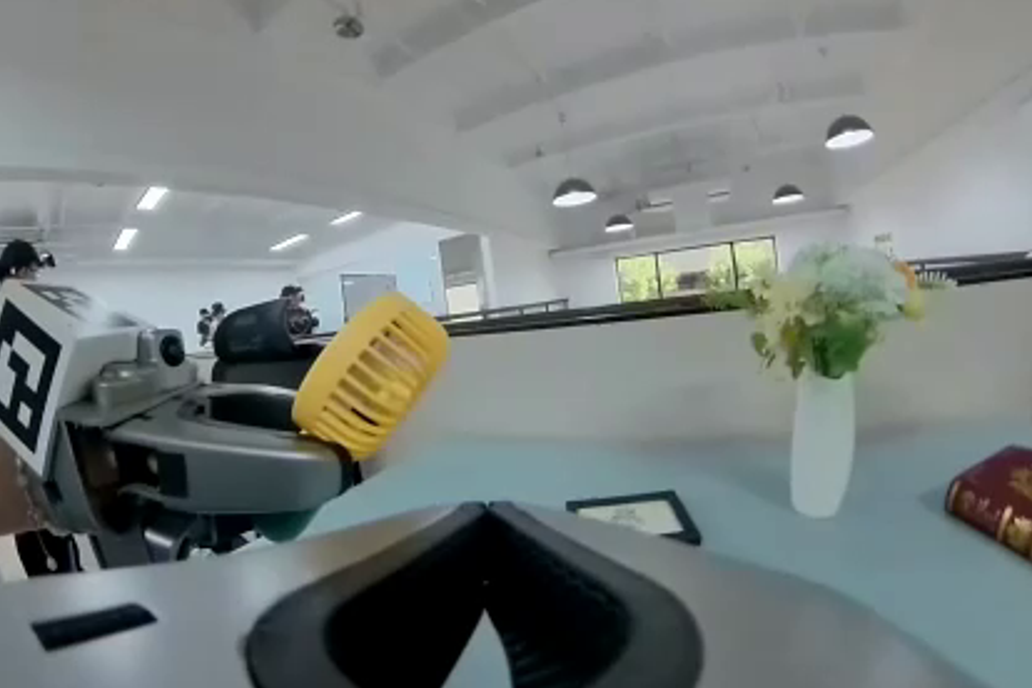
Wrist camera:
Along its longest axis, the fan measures 7 centimetres.
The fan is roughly 4 centimetres across.
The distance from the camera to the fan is 14 centimetres.
